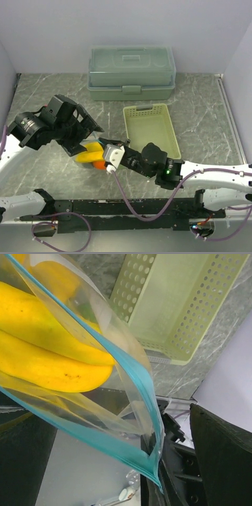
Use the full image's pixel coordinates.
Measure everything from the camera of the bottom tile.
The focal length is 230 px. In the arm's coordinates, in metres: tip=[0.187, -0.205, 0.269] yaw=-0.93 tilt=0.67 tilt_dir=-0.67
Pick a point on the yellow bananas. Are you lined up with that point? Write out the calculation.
Yellow bananas: pixel (26, 354)
Spot straight below the gripper: (75, 358)
Error right in the image ≈ -0.034 m
Error up in the image ≈ 0.008 m
Image right, in the arm's axes = (cos(yaw), sin(yaw)) = (cos(-0.93), sin(-0.93)) = (0.598, -0.802)
Image up, in the arm's axes = (-sin(yaw), cos(yaw)) = (0.802, 0.598)
Move = error right × image right + error up × image up = -0.034 × (0.598, -0.802) + 0.008 × (0.802, 0.598) = (-0.014, 0.032) m
Target = tip + move = (0.187, -0.205) + (-0.014, 0.032) = (0.173, -0.173) m
Distance to move = √((-0.014)² + 0.032²) = 0.035 m
Lined up (within 0.02 m)? 0.035 ≥ 0.02, so no
